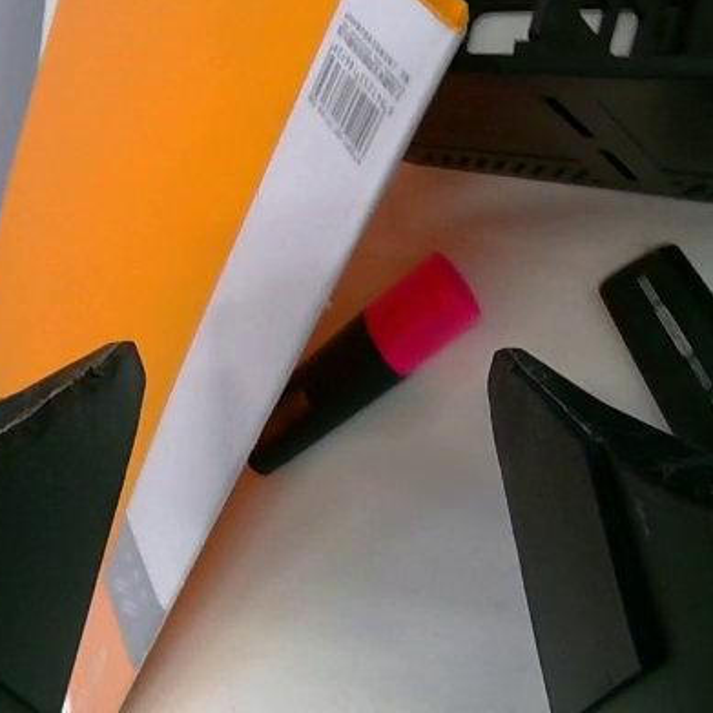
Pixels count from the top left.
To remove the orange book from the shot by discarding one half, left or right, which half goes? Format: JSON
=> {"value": "left"}
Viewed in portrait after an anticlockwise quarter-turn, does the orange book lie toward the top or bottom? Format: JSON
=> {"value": "bottom"}
